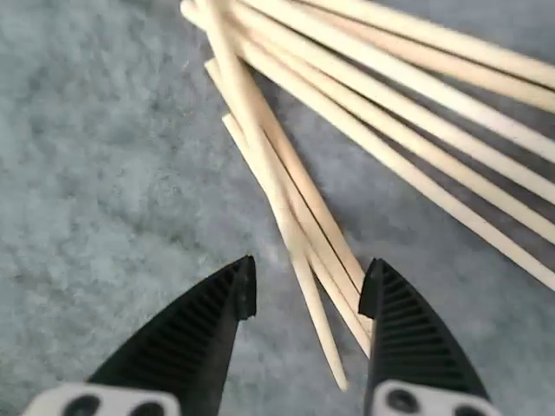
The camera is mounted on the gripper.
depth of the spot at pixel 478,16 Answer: 129mm from the camera.
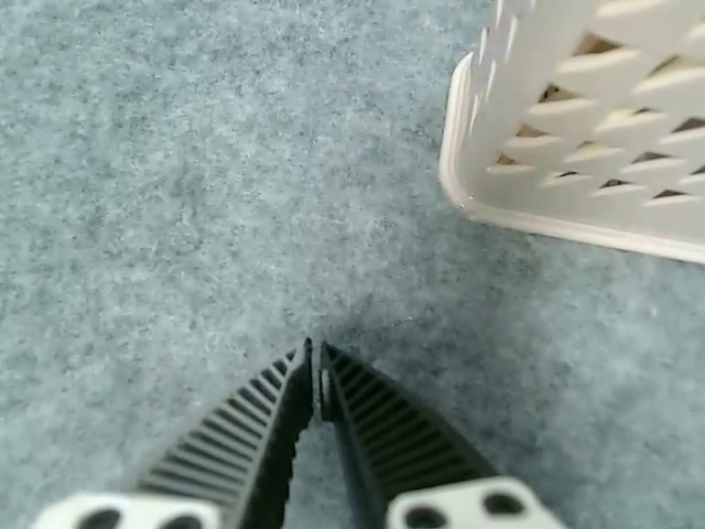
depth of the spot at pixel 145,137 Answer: 175mm from the camera.
